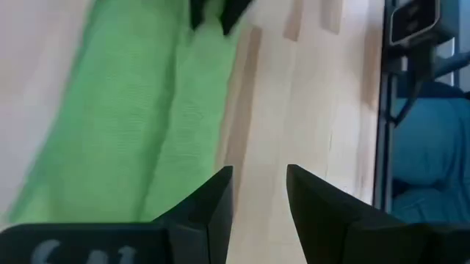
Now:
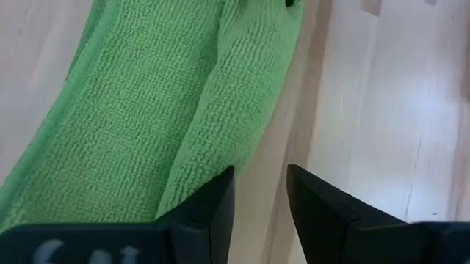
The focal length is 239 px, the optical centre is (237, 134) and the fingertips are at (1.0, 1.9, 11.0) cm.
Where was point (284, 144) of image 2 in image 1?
[225, 144]
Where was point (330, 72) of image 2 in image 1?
[261, 87]
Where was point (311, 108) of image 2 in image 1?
[247, 116]
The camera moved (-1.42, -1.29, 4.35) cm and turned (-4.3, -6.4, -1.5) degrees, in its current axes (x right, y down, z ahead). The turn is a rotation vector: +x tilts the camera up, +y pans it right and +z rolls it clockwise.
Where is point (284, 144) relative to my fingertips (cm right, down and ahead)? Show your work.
Match in image 1: (225, 144)
Lens distortion: small
Corrected for the turn = (225, 144) rotated by (4.3, 6.4, 1.5) degrees = (252, 126)
Parallax in x = 252 - 284 = -32 px
Pixels from centre = 252 - 237 = 15 px
Depth = (focal length * move right - pixels from centre * move ahead) / parallax = (239 * (-1.42) - 15 * 4.35) / (-32) = (-339.38 - 65.25) / (-32) = -404.63 / (-32) = 12.6 cm
Right of the camera = (x - centre x) * depth / focal length = (284 - 237) * 12.6 / 239 = 2.5 cm
Down from the camera = (y - centre y) * depth / focal length = (144 - 134) * 12.6 / 239 = 0.5 cm
Offset = (right, down, depth) - fingertips = (2.5, 0.5, 12.6) - (1.0, 1.9, 11.0) = (1.5, -1.4, 1.6) cm
Between the fingers? no
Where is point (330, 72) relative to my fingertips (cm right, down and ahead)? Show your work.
Match in image 1: (261, 87)
Lens distortion: small
Corrected for the turn = (261, 87) rotated by (4.3, 6.4, 1.5) degrees = (291, 68)
Parallax in x = 291 - 330 = -39 px
Pixels from centre = 291 - 237 = 54 px
Depth = (focal length * move right - pixels from centre * move ahead) / parallax = (239 * (-1.42) - 54 * 4.35) / (-39) = (-339.38 - 234.9) / (-39) = -574.28 / (-39) = 14.7 cm
Right of the camera = (x - centre x) * depth / focal length = (330 - 237) * 14.7 / 239 = 5.7 cm
Down from the camera = (y - centre y) * depth / focal length = (72 - 134) * 14.7 / 239 = -3.8 cm
Offset = (right, down, depth) - fingertips = (5.7, -3.8, 14.7) - (1.0, 1.9, 11.0) = (4.7, -5.7, 3.7) cm
Between the fingers? no
